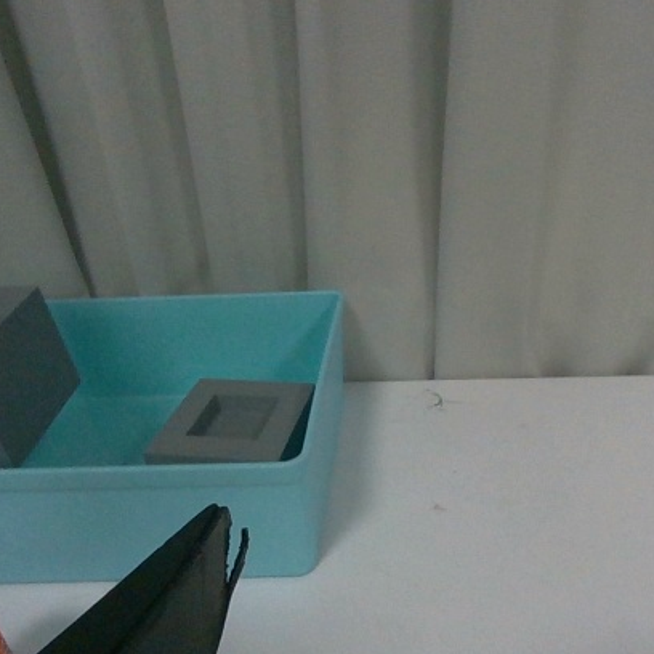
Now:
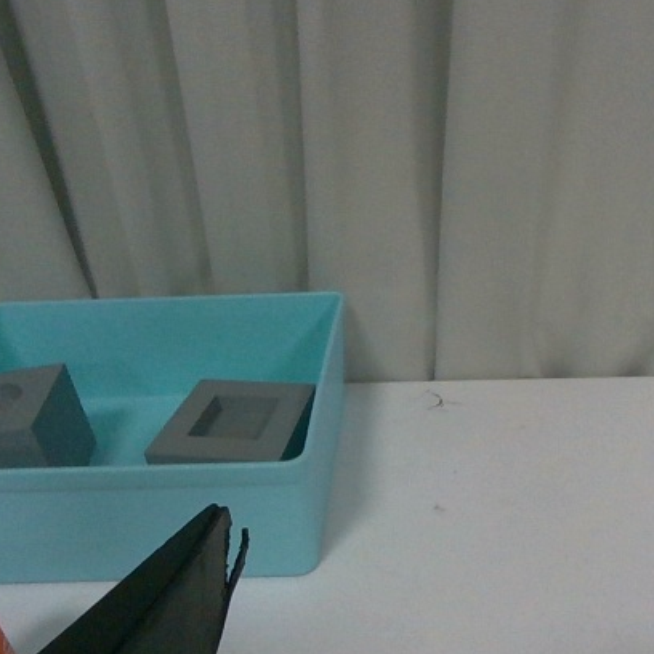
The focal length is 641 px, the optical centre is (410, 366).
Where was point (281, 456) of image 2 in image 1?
[280, 456]
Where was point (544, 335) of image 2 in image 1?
[543, 334]
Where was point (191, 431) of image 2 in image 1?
[189, 431]
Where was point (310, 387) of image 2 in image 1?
[309, 386]
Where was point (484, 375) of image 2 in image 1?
[484, 374]
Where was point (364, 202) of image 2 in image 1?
[363, 201]
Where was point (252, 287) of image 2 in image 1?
[251, 286]
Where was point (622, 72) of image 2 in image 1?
[622, 70]
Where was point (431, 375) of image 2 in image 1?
[431, 374]
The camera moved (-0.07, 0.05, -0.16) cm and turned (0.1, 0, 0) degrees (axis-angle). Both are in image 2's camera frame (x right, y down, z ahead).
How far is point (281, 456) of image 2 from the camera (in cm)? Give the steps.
Same point in image 1: (280, 456)
Lens distortion: small
With the camera's turn undone = (280, 456) rotated by (-0.1, 0, 0) degrees = (280, 457)
Disparity in x = 280 - 281 = -1 px, too small to triangulate
Estimated depth ≈ 40.0 cm
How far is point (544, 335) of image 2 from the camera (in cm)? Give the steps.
Same point in image 1: (543, 334)
Lens distortion: small
With the camera's turn undone = (543, 334) rotated by (-0.1, 0, 0) degrees = (543, 335)
Disparity in x = 543 - 544 = -1 px, too small to triangulate
Estimated depth ≈ 59.8 cm
